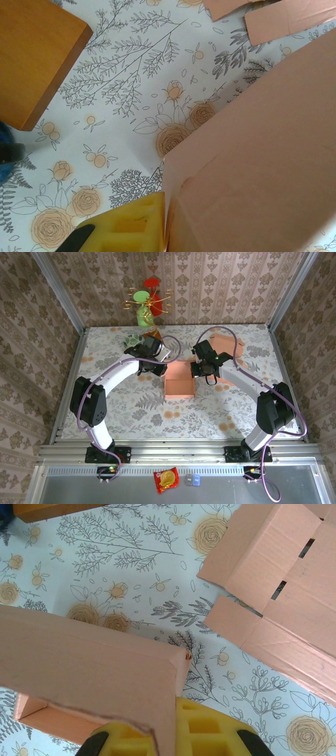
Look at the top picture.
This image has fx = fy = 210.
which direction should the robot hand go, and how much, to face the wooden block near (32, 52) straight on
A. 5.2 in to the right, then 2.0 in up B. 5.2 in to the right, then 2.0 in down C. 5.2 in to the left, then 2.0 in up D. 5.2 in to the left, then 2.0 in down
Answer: C
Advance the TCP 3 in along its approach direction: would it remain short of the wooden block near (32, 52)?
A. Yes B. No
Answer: A
